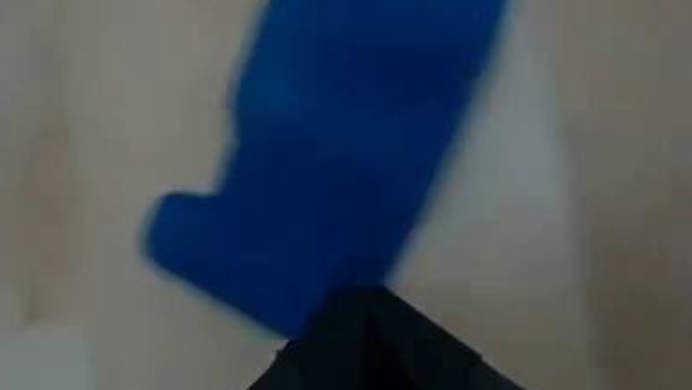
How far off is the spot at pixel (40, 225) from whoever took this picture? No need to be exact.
7 inches.
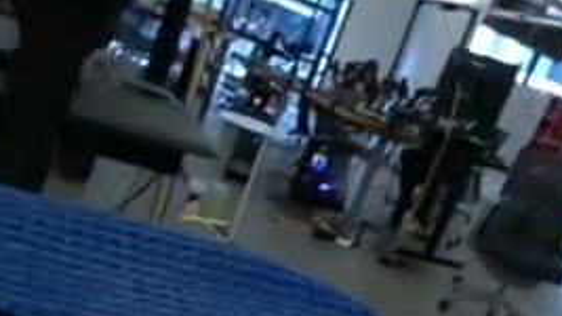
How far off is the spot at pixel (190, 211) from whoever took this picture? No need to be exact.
169 inches.
